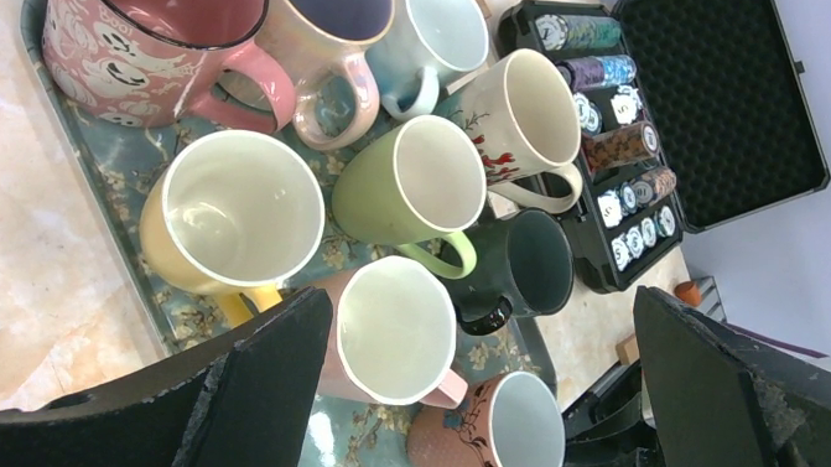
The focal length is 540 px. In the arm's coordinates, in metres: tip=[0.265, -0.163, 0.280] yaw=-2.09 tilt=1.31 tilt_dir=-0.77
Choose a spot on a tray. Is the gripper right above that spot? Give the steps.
Tray: at (120, 151)
Where the gripper would land: (198, 366)
Gap right in the image ≈ -0.068 m
Gap up in the image ≈ 0.123 m
Image right, in the arm's axes = (cos(yaw), sin(yaw)) = (cos(-2.09), sin(-2.09)) = (-0.496, -0.868)
Image up, in the arm's axes = (-sin(yaw), cos(yaw)) = (0.868, -0.496)
Move = gap right × image right + gap up × image up = -0.068 × (-0.496, -0.868) + 0.123 × (0.868, -0.496) = (0.140, -0.002) m
New position = tip + move = (0.265, -0.163) + (0.140, -0.002) = (0.405, -0.165) m
Length of the move = √(0.140² + (-0.002)²) = 0.140 m
Lined up (within 0.02 m)? 0.140 ≥ 0.02, so no
